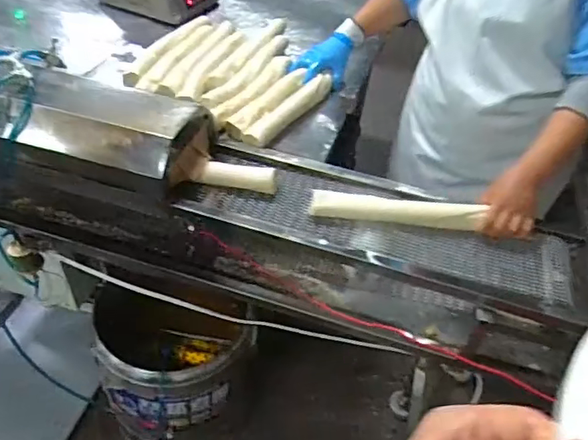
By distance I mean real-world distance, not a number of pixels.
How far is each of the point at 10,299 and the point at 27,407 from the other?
36.3 cm

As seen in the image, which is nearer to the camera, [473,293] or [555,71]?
[473,293]

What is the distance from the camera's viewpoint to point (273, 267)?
1.048 meters

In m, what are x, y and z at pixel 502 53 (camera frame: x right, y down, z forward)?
(0.392, -0.313, 0.977)

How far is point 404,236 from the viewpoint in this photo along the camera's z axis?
92.7cm

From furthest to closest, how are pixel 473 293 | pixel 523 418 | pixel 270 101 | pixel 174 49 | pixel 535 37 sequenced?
pixel 174 49 → pixel 270 101 → pixel 535 37 → pixel 473 293 → pixel 523 418

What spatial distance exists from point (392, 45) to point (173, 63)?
1051 mm

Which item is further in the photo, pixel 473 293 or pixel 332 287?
pixel 332 287

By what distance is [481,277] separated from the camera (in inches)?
33.84

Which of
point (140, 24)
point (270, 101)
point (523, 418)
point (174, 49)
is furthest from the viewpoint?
point (140, 24)

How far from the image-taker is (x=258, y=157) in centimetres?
103.0

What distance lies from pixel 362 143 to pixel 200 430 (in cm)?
128.6

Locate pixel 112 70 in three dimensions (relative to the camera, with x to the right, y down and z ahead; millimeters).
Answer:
(-470, -388, 1358)

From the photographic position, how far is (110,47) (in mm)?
1417

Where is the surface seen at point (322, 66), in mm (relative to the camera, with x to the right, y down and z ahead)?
(67, -356, 1208)

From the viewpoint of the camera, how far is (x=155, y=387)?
3.837 feet

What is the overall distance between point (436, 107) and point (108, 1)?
91.7 cm

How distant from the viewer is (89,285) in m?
1.495

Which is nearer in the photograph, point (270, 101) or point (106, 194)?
point (106, 194)

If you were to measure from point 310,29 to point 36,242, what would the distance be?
914 mm

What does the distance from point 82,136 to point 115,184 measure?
0.098 meters

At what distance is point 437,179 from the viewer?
4.079 ft

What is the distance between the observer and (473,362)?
0.870 m
